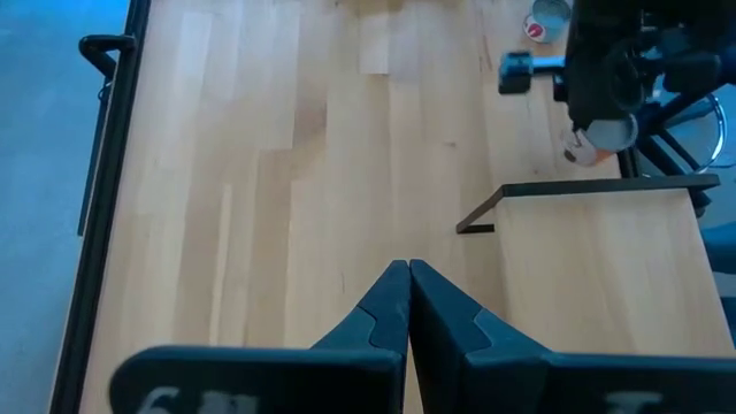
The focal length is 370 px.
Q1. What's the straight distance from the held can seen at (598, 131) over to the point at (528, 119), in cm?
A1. About 17.7 cm.

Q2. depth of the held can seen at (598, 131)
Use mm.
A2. Somewhere near 385 mm.

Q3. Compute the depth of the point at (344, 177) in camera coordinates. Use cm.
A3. Approximately 52.4 cm.

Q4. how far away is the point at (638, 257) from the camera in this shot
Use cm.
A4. Looks like 35.1 cm.

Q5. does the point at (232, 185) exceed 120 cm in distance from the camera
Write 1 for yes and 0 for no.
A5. 0

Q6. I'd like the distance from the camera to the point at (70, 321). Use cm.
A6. Depth: 45.3 cm.

